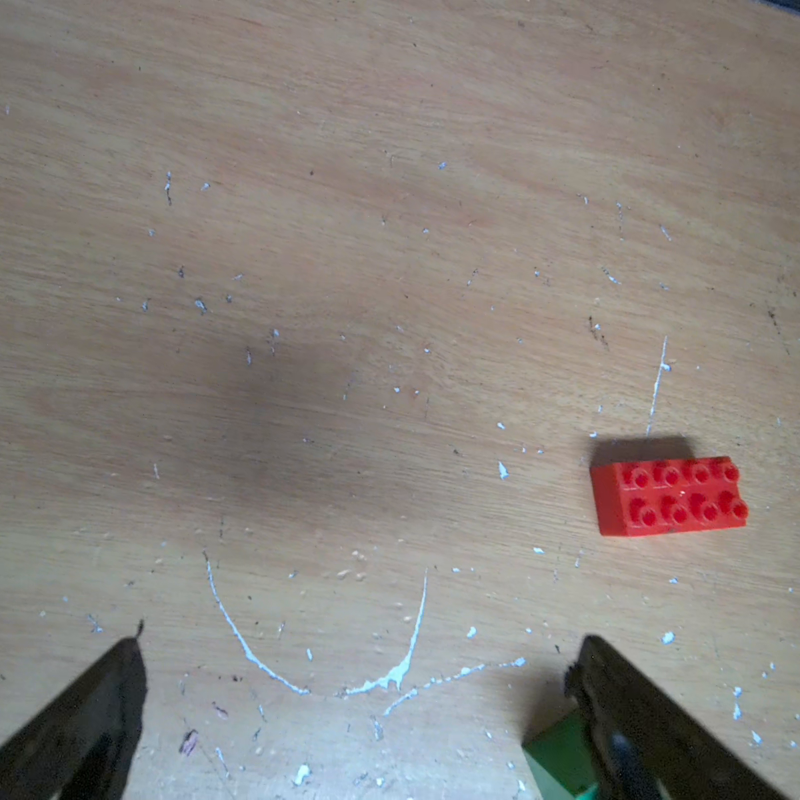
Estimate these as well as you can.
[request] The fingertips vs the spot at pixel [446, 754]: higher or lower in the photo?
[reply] higher
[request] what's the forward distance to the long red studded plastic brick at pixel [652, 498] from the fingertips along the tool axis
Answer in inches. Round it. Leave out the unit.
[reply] 4
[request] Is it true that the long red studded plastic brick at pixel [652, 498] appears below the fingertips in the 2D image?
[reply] no
